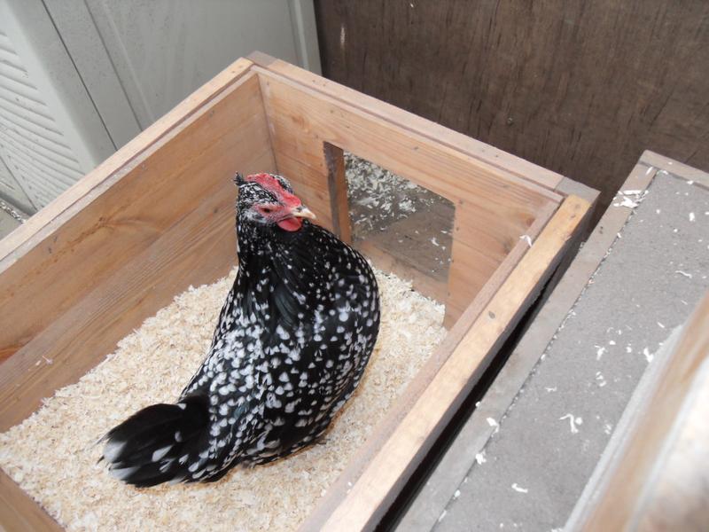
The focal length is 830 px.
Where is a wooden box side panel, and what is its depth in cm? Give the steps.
Location: (411, 159)
Edges: (254, 68), (518, 238)
Size in the image = √((518 - 254)² + (238 - 68)²) = 314 px
Real size ≈ 37.4 cm
Distance from the camera = focal length · real size / size in the image = 830 · 37.4 / 314 = 98.9 cm
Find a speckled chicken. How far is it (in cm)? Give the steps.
Location: (262, 352)
Edges: (180, 480), (334, 238)
Size in the image = √((334 - 180)² + (480 - 238)²) = 287 px
Real size ≈ 30.8 cm
Distance from the camera = focal length · real size / size in the image = 830 · 30.8 / 287 = 89.1 cm
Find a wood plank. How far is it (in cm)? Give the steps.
Location: (413, 121)
Edges: (251, 55), (557, 183)
Size in the image = √((557 - 251)² + (183 - 55)²) = 332 px
Real size ≈ 37.8 cm
Distance from the camera = focal length · real size / size in the image = 830 · 37.8 / 332 = 94.5 cm
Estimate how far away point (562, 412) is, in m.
0.722
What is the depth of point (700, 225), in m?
0.810
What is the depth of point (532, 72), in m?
1.130
